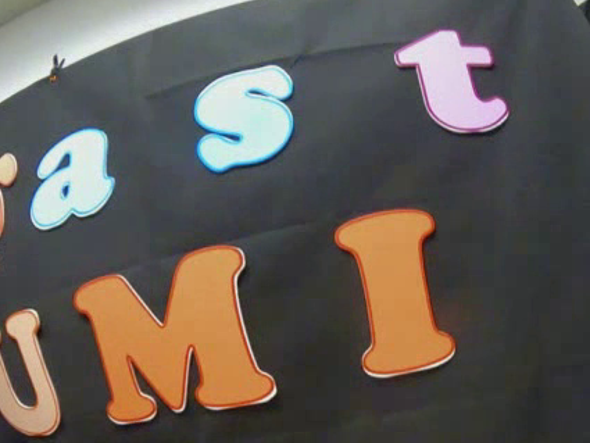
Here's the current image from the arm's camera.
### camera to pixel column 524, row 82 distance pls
28.2 inches

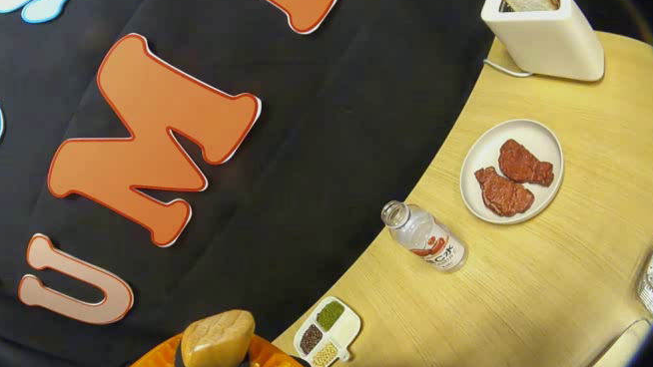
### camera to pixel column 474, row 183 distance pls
21.4 inches

